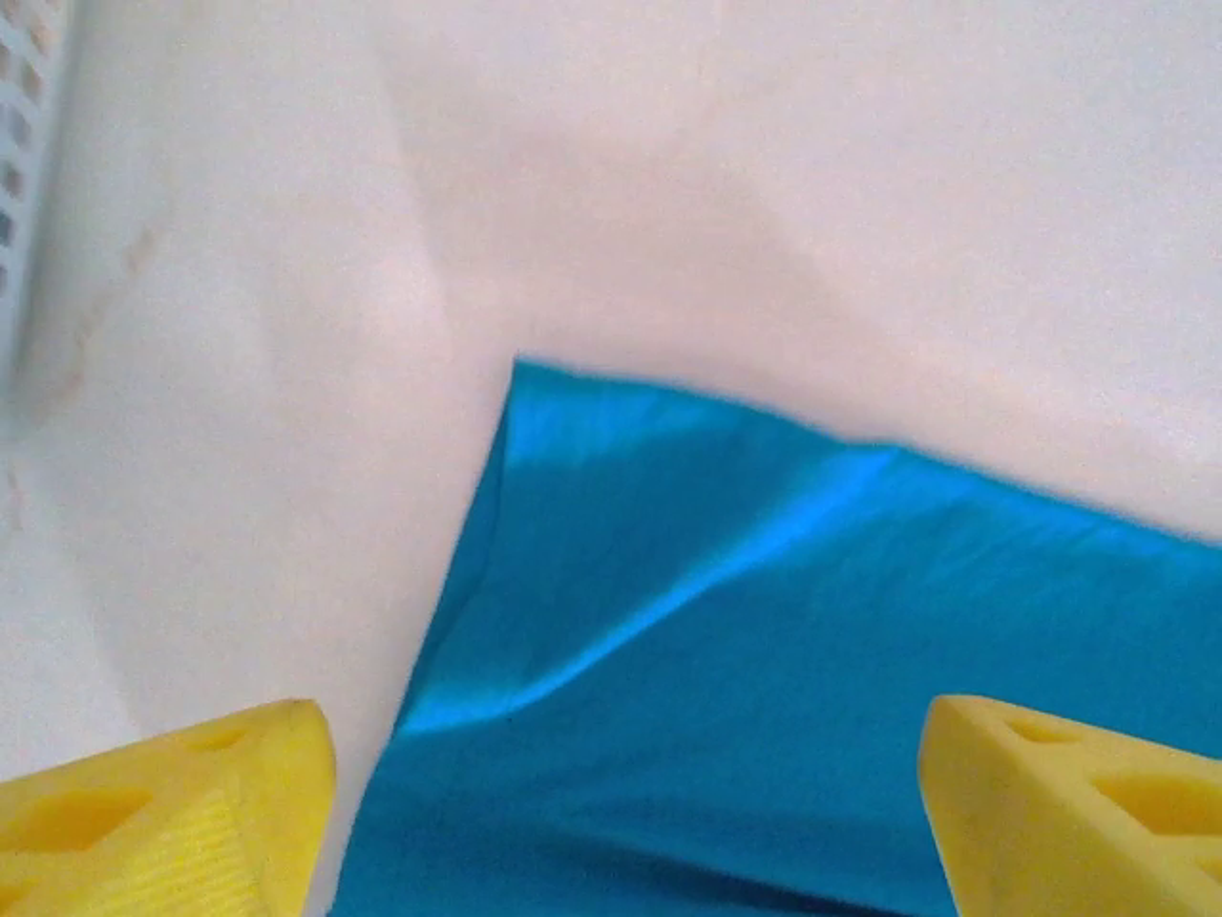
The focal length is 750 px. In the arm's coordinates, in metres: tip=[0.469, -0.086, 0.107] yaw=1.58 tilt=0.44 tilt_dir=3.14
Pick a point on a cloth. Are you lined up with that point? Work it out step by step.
Cloth: at (711, 610)
Spot straight below the gripper: (621, 600)
Error right in the picture ≈ 0.021 m
Error up in the picture ≈ -0.002 m
Picture right, in the arm's axes = (cos(yaw), sin(yaw)) = (cos(1.58), sin(1.58)) = (-0.009, 1.000)
Picture up, in the arm's axes = (-sin(yaw), cos(yaw)) = (-1.000, -0.009)
Move = error right × picture right + error up × picture up = 0.021 × (-0.009, 1.000) + (-0.002) × (-1.000, -0.009) = (0.002, 0.021) m
Target = tip + move = (0.469, -0.086) + (0.002, 0.021) = (0.471, -0.065) m
Length of the move = √(0.002² + 0.021²) = 0.021 m
Lined up (within 0.02 m)? 0.021 ≥ 0.02, so no
